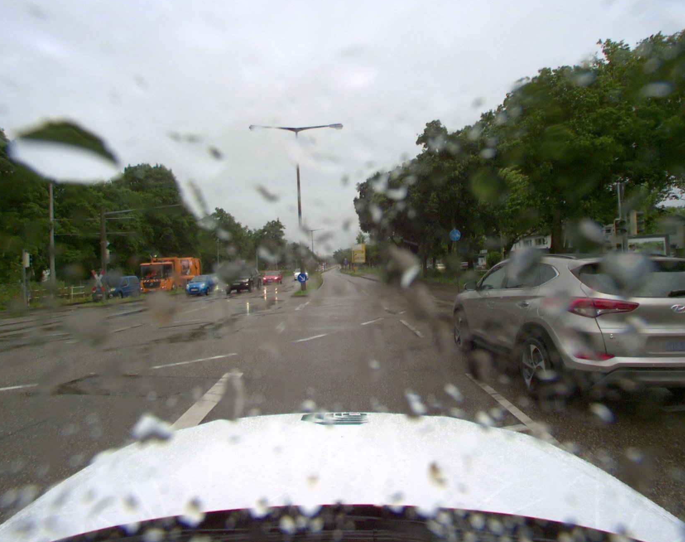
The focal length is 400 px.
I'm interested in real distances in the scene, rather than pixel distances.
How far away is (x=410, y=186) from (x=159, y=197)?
51110 mm

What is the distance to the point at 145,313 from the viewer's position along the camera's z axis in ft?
112

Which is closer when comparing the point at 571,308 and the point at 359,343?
the point at 571,308

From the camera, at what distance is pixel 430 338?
8.40 meters

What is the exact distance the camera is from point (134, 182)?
6738cm

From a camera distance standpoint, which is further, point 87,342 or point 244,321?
point 244,321

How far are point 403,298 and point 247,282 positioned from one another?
1309 centimetres

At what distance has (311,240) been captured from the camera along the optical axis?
77.9 ft

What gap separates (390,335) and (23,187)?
43056 millimetres

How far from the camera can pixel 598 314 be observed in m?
3.75

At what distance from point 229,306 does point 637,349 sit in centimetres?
1584

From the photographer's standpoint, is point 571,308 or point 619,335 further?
point 571,308

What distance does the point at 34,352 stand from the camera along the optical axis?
7.93m

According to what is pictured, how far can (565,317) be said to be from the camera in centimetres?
401

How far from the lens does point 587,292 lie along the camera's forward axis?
384cm

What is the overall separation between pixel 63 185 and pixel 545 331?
53.0 metres

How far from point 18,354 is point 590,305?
974 centimetres

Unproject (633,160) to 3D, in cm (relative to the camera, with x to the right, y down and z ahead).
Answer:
(1784, -670, 2512)

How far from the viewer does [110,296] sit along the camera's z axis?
27.4 m

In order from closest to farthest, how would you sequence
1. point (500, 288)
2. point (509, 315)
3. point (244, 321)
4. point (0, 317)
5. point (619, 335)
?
point (619, 335) → point (509, 315) → point (500, 288) → point (244, 321) → point (0, 317)

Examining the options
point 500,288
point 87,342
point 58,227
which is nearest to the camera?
point 500,288

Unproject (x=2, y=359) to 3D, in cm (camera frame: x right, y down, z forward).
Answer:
(-651, 166, 750)

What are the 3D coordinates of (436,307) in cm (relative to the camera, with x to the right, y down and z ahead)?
(338, 131, 1477)
